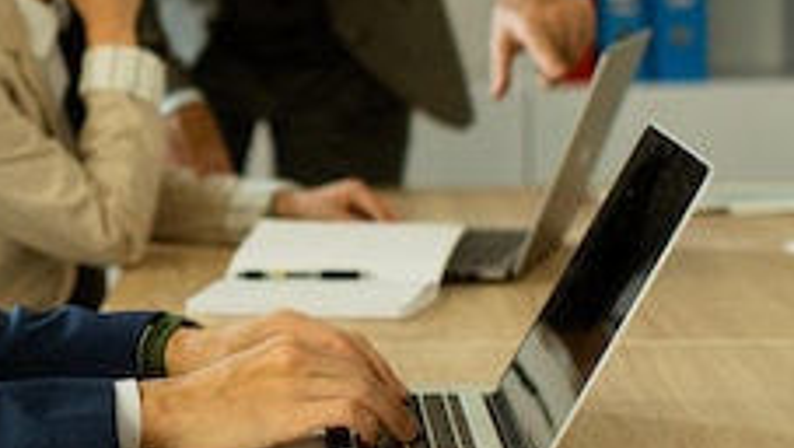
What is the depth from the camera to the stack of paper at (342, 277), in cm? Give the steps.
Edges: (188, 299), (437, 296)
Physical span parallel to the image plane ≈ 26.3 cm
Apparent span = √((437 − 188)² + (299 − 296)²) = 249 px
Focal length ≈ 2760 px
Distance = focal length × physical span ÷ apparent span = 2760 × 26.3 ÷ 249 = 291.5 cm
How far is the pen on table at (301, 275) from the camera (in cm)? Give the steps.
Edges: (234, 274), (370, 274)
Physical span parallel to the image plane ≈ 14.4 cm
Apparent span = 370 − 234 = 136 px
Distance = focal length × physical span ÷ apparent span = 2760 × 14.4 ÷ 136 = 292.2 cm
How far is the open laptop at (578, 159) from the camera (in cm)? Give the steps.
Edges: (649, 34), (455, 283)
Physical span parallel to the image plane ≈ 34.5 cm
Apparent span = √((649 − 455)² + (283 − 34)²) = 316 px
Distance = focal length × physical span ÷ apparent span = 2760 × 34.5 ÷ 316 = 301.3 cm
